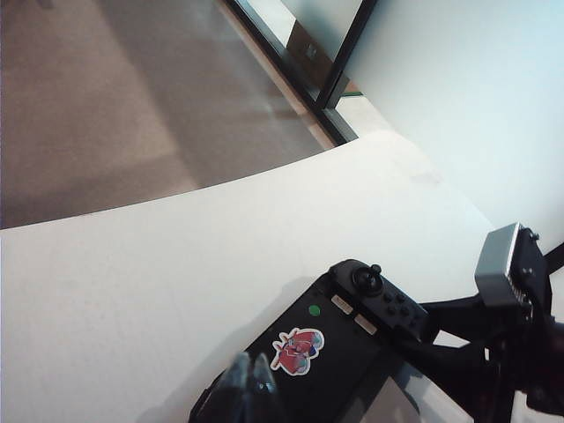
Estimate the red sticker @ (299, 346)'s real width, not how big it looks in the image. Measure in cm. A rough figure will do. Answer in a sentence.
The physical width of the red sticker @ (299, 346) comes out to 3 cm.
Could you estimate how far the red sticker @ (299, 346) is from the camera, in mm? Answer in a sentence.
Measured from the camera, the red sticker @ (299, 346) is 317 mm away.
